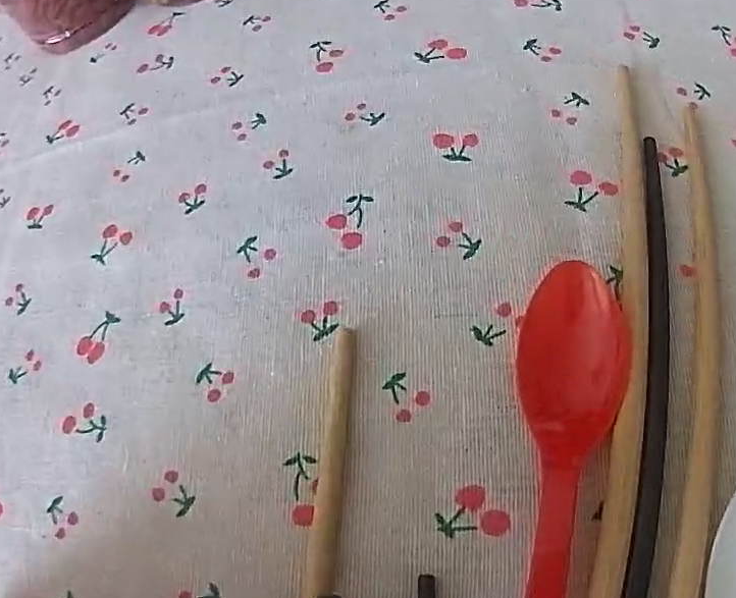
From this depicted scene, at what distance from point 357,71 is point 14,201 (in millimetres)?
142

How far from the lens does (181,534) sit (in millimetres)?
149

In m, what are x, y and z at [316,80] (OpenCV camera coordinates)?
(-0.016, -0.078, 0.214)

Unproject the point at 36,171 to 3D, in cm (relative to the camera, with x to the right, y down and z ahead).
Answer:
(-13.1, -5.9, 22.9)

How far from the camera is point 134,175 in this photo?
21.2 cm

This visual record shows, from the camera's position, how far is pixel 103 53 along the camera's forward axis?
257 millimetres

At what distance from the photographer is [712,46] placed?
0.192 metres

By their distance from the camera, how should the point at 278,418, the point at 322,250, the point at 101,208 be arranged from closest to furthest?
the point at 278,418, the point at 322,250, the point at 101,208

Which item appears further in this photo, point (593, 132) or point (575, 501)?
point (593, 132)

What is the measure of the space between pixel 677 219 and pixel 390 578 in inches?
4.89

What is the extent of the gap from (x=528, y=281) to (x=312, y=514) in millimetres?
82

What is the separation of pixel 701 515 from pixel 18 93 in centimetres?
31.8

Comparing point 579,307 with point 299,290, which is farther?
point 299,290

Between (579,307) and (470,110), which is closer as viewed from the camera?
(579,307)

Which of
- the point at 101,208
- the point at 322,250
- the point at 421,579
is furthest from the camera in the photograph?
the point at 101,208

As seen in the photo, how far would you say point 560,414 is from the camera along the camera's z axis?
13.8 centimetres

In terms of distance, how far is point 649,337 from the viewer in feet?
0.478

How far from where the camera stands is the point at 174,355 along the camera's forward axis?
0.576 ft

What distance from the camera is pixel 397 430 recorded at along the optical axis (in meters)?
0.151

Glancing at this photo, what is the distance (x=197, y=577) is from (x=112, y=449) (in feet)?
0.154

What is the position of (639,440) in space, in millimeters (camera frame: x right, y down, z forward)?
(63, 29, 133)

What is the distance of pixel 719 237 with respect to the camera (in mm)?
158

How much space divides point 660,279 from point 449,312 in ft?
0.188
